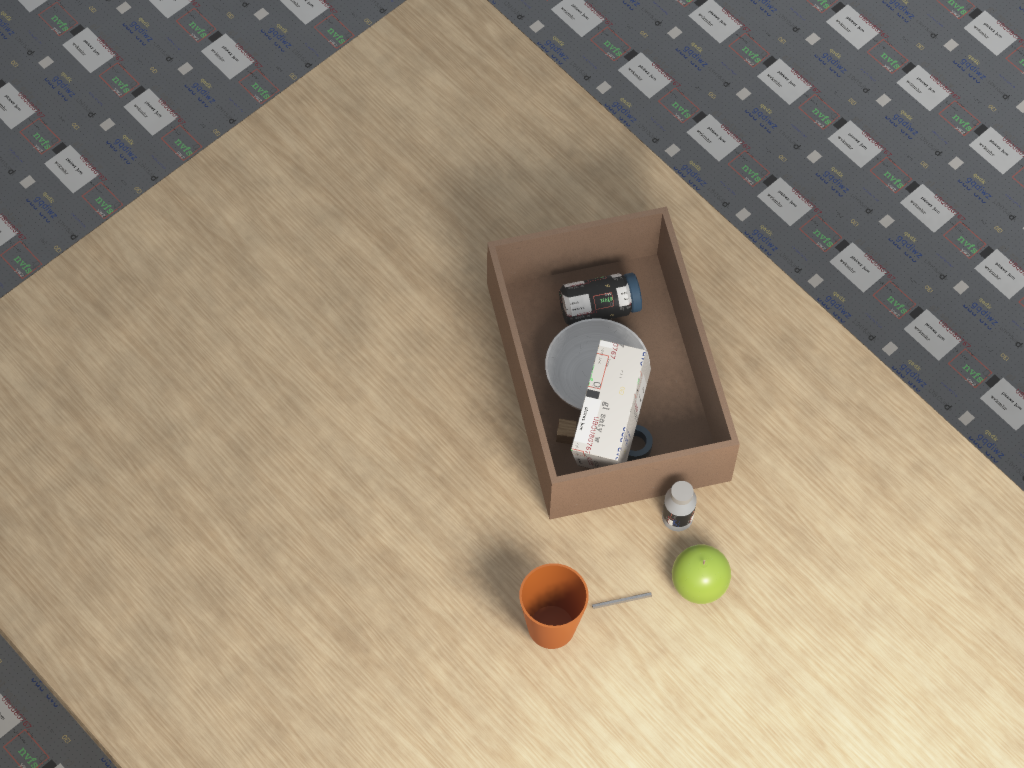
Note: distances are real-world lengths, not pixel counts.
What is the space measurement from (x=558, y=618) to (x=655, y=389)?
37.3 centimetres

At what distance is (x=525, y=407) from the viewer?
11.189 feet

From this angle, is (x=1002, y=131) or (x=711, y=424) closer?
(x=711, y=424)

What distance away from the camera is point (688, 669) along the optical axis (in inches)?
130.17

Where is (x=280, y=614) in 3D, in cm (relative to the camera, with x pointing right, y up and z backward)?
(-31.2, -31.1, -333.3)

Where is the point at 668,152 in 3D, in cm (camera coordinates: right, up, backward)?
(28.7, 42.4, -452.9)

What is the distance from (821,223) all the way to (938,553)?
120.0cm

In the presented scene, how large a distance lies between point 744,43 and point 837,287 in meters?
0.540

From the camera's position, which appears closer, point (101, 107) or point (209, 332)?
point (209, 332)

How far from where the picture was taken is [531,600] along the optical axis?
3297mm

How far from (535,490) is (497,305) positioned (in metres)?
0.273

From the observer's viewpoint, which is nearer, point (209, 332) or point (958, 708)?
point (958, 708)

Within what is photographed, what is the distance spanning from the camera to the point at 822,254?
174.71 inches

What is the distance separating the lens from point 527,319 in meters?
3.536

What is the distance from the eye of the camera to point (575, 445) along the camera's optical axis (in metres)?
3.311

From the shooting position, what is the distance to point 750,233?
4455 millimetres

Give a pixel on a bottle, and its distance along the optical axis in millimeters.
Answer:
(679,506), 3334 millimeters

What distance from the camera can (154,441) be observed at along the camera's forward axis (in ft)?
11.305
